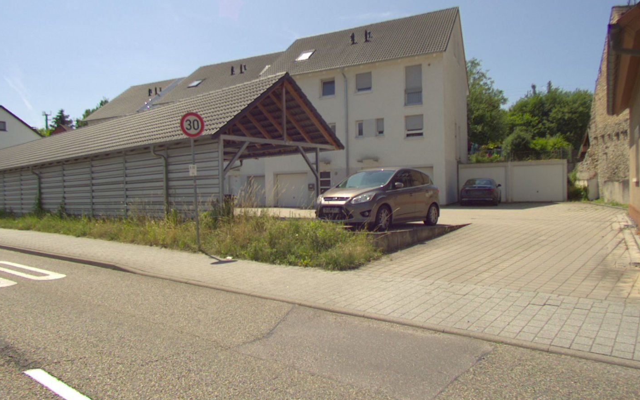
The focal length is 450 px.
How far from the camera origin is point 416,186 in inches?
476

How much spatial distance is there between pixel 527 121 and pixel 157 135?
76.9 meters

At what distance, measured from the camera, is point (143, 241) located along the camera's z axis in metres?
12.3

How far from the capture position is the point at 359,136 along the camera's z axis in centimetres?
2716

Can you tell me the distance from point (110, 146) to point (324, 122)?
26.4 feet

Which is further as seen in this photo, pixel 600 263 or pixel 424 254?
pixel 424 254

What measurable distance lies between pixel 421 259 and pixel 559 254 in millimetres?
2576

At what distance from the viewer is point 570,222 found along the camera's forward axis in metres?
14.3

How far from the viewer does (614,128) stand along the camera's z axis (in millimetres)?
23693

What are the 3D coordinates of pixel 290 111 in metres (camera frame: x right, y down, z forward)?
(-1.10, -3.13, 16.27)

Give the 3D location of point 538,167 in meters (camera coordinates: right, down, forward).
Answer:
(12.95, -1.90, 27.94)

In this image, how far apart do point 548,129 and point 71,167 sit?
77.7m

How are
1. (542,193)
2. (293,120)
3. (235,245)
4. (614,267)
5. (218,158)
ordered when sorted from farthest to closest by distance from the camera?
(542,193) > (293,120) > (218,158) > (235,245) > (614,267)

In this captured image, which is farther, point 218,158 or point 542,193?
point 542,193

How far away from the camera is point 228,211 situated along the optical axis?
11.7 m

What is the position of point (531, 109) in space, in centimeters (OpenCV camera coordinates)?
(3616, -1516, 8068)

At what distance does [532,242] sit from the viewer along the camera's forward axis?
33.8ft

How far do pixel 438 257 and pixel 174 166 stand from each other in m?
8.65

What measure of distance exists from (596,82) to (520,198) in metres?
7.29

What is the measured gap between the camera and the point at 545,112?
263 ft

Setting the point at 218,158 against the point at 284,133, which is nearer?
the point at 218,158

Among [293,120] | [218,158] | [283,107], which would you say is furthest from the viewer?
[293,120]

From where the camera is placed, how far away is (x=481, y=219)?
50.5ft
